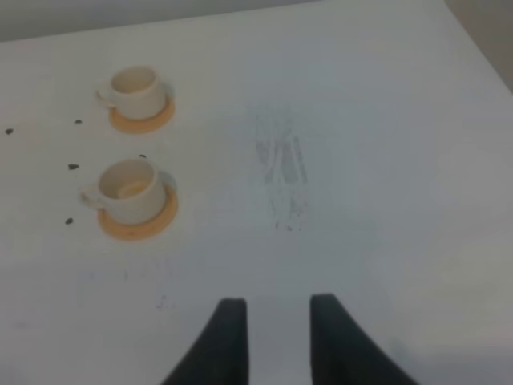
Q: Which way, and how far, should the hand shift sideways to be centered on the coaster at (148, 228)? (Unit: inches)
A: 3.8 to the left
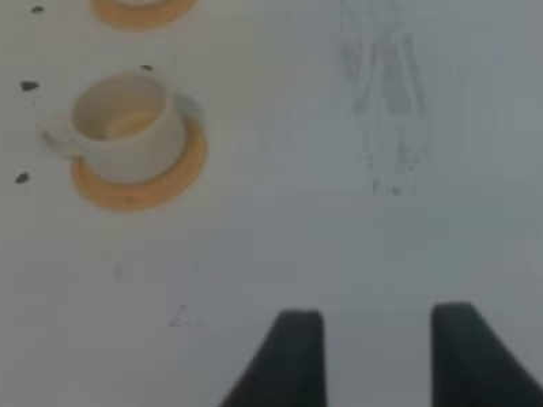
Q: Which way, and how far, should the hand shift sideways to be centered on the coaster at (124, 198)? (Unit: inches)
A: 4.4 to the left
